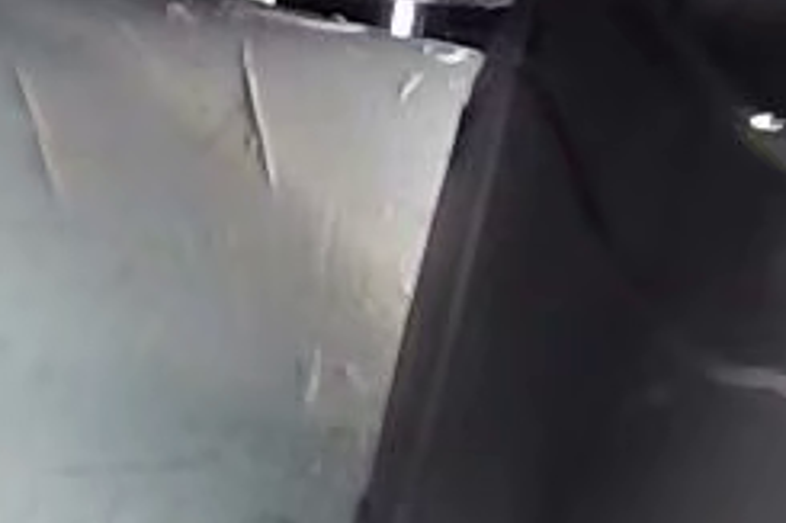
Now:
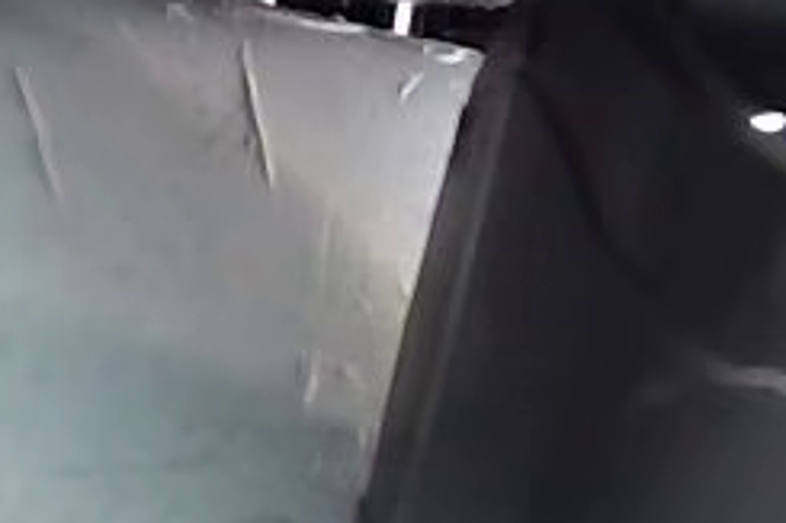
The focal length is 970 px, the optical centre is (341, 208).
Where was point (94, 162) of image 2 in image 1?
moved
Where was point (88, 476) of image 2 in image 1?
moved
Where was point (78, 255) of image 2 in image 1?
moved
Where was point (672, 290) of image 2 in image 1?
on the gripper
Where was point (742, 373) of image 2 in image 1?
on the gripper
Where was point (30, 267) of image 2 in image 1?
moved
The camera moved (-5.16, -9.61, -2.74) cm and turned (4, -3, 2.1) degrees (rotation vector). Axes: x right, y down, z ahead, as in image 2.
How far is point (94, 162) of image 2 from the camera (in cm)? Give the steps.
Match in image 1: it moved, so can't triangulate
Depth ≈ 9.1 cm
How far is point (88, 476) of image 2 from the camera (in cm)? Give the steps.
Match in image 1: it moved, so can't triangulate
Depth ≈ 9.0 cm
